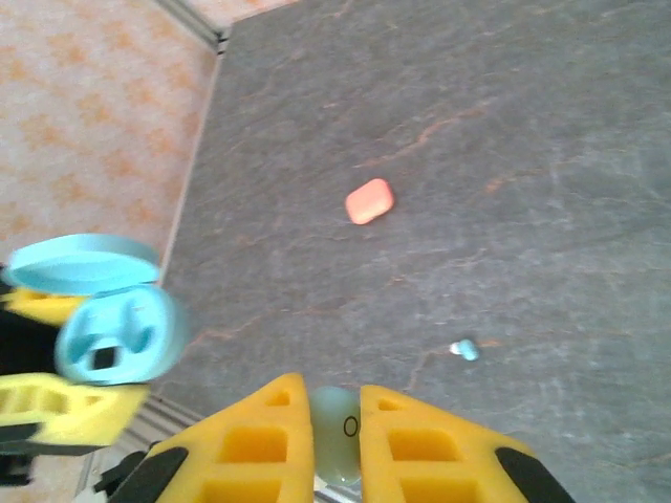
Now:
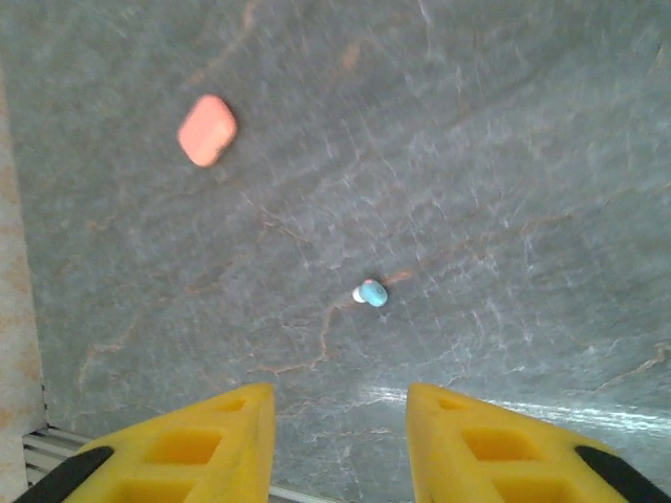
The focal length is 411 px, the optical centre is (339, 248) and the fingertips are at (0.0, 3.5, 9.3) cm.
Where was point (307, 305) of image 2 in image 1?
[409, 346]
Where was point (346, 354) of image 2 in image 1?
[430, 391]
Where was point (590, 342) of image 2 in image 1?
[627, 428]
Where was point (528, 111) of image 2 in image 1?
[613, 258]
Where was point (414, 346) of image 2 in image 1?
[488, 398]
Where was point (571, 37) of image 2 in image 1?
[654, 220]
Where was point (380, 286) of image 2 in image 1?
[474, 346]
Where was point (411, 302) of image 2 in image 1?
[494, 364]
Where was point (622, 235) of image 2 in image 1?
[665, 358]
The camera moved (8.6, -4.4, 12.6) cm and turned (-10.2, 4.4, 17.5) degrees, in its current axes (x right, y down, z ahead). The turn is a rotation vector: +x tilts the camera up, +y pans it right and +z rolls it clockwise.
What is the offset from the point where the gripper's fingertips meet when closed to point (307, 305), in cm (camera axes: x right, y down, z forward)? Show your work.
Match in image 1: (409, 346)
Lens distortion: small
Without the rotation = (409, 346) rotated by (10.2, -4.4, -17.5) degrees = (391, 252)
Parallax in x = 391 - 307 = 84 px
Pixels from centre = 391 - 339 = 52 px
Depth = (focal length × move right - pixels from centre × move ahead) / parallax = (411 × 8.6 - 52 × 12.6) / 84 = (3534.6 - 655.2) / 84 = 2879.4 / 84 = 34.3 cm
Right of the camera = (x - centre x) × depth / focal length = (307 - 339) × 34.3 / 411 = -2.7 cm
Down from the camera = (y - centre y) × depth / focal length = (305 - 248) × 34.3 / 411 = 4.8 cm
From the fingertips = (right, down, depth) - fingertips = (-2.7, 4.8, 34.3) - (0.0, 3.5, 9.3) = (-2.7, 1.3, 25.0) cm
Is that point where the fingertips would close? no
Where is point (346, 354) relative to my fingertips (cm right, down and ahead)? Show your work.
Match in image 1: (430, 391)
Lens distortion: small
Without the rotation = (430, 391) rotated by (10.2, -4.4, -17.5) degrees = (421, 285)
Parallax in x = 421 - 346 = 75 px
Pixels from centre = 421 - 339 = 82 px
Depth = (focal length × move right - pixels from centre × move ahead) / parallax = (411 × 8.6 - 82 × 12.6) / 75 = (3534.6 - 1033.2) / 75 = 2501.4 / 75 = 33.4 cm
Right of the camera = (x - centre x) × depth / focal length = (346 - 339) × 33.4 / 411 = 0.6 cm
Down from the camera = (y - centre y) × depth / focal length = (354 - 248) × 33.4 / 411 = 8.6 cm
From the fingertips = (right, down, depth) - fingertips = (0.6, 8.6, 33.4) - (0.0, 3.5, 9.3) = (0.6, 5.1, 24.1) cm
Is that point where the fingertips would close? no
